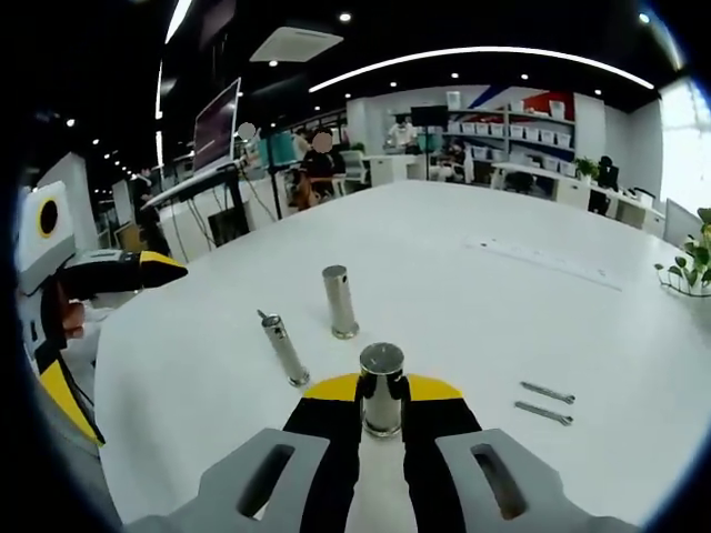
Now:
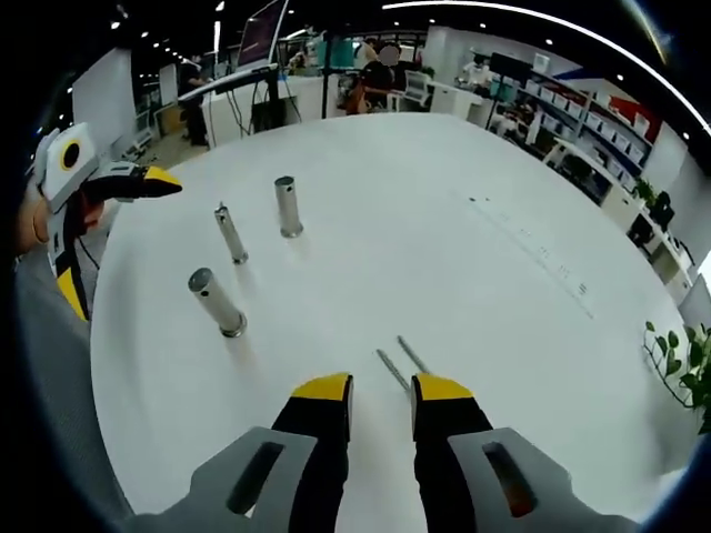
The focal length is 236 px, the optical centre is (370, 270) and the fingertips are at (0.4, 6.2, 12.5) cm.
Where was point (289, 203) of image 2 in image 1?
[343, 297]
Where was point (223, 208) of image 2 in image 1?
[274, 318]
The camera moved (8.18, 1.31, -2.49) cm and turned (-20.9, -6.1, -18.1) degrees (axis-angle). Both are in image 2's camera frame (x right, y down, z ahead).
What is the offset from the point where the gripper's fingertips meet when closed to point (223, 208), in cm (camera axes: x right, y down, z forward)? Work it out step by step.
In image 1: (274, 318)
Lens distortion: too large to triangulate
Depth ≈ 17.1 cm
Right of the camera ≈ -12.8 cm
Down from the camera ≈ -5.5 cm
Offset = (right, down, depth) - fingertips = (-12.8, -5.5, 17.1) - (0.4, 6.2, 12.5) = (-13.2, -11.7, 4.6) cm
Between the fingers? no
